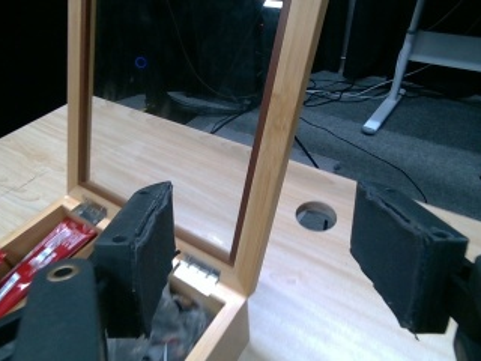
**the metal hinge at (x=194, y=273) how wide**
0.020 m

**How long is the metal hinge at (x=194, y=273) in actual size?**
0.036 m

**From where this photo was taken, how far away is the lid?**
0.283 m

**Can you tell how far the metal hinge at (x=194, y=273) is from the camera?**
0.267 m

